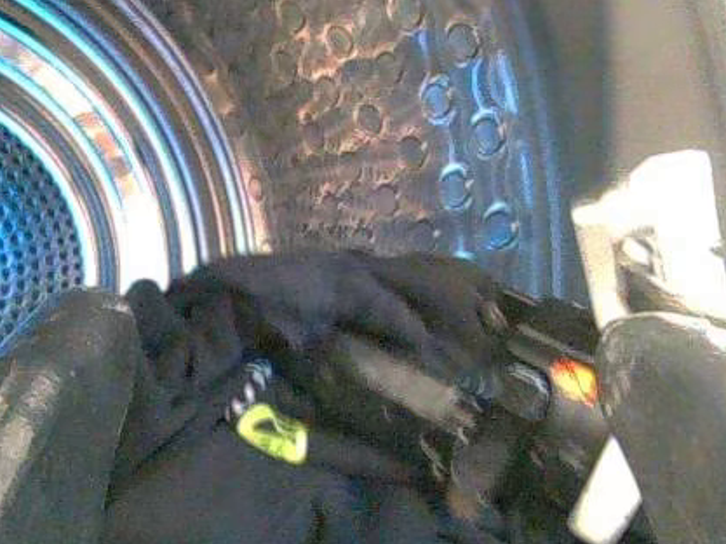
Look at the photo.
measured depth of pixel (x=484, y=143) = 419 millimeters
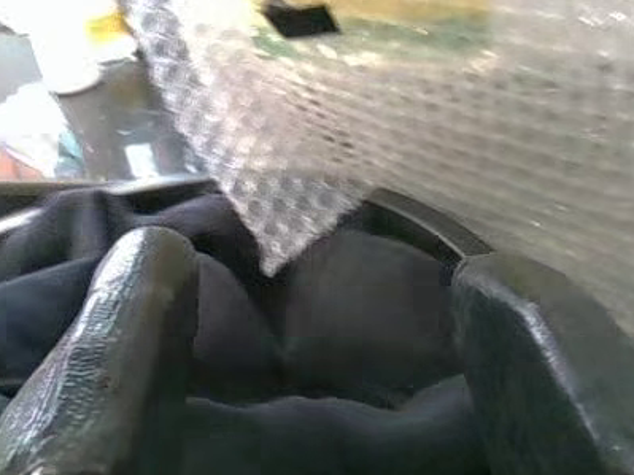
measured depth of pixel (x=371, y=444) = 136 millimeters
